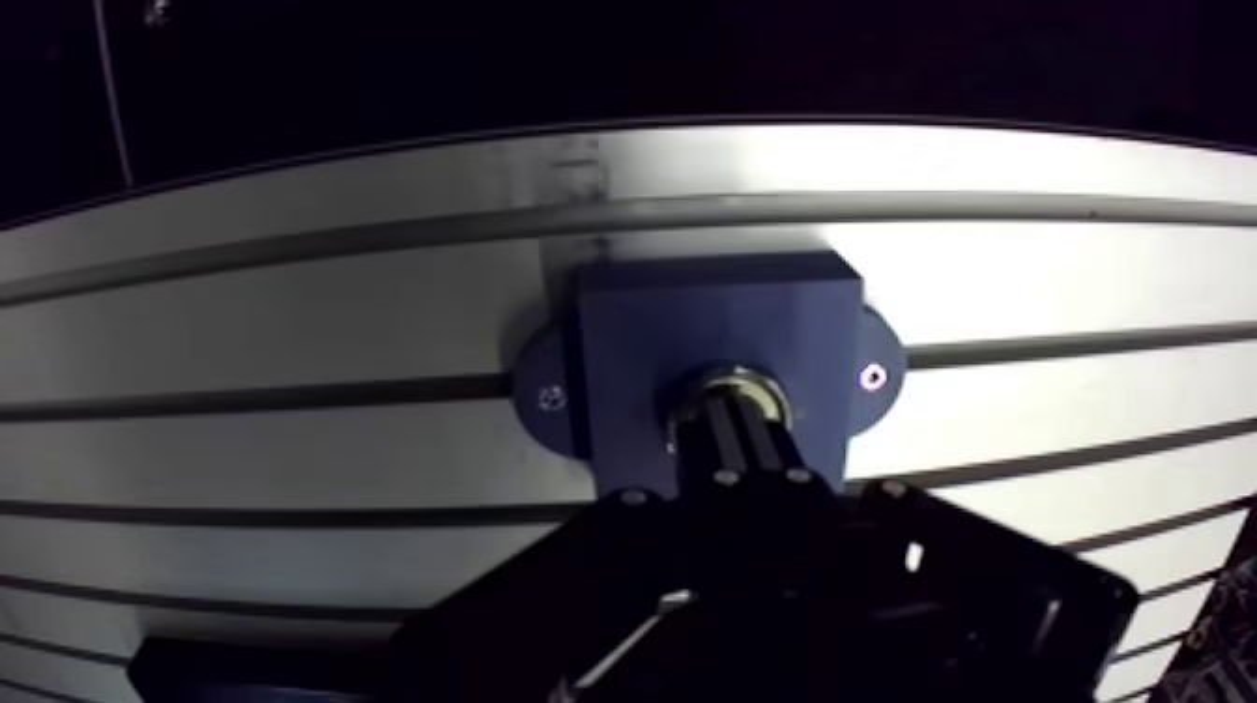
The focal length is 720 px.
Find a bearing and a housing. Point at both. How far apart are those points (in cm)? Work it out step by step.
Bearing: at (743, 380), depth ≈ 18.2 cm
Housing: at (711, 315), depth ≈ 18.3 cm
Offset across the image ≈ 1.9 cm
Depth offset = 18.3 - 18.2 = 0.1 cm
Distance = √(offset across the image² + depth offset²) = √(1.9² + 0.1²) = 1.9 cm
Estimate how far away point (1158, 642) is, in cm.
29.8
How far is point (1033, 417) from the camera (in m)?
0.225
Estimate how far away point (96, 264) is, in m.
0.196
